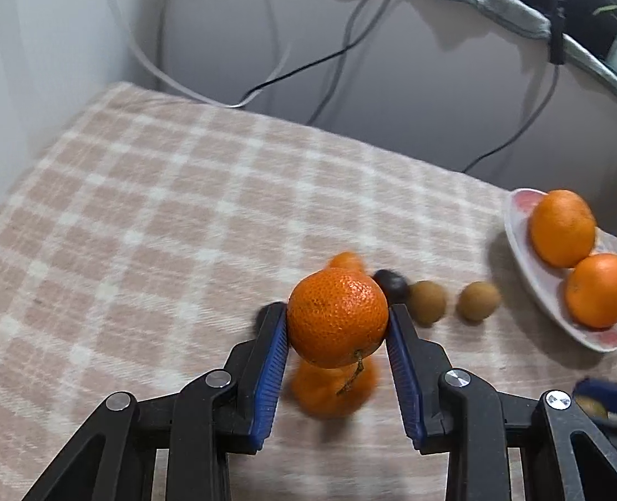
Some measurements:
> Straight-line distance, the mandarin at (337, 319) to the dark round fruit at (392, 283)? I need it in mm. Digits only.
95
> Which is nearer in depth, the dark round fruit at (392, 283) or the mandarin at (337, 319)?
mandarin
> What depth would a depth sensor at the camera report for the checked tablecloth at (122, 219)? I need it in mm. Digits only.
189
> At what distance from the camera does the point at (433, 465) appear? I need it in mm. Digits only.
143
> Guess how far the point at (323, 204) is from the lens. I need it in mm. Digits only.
239
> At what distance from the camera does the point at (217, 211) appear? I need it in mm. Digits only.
212
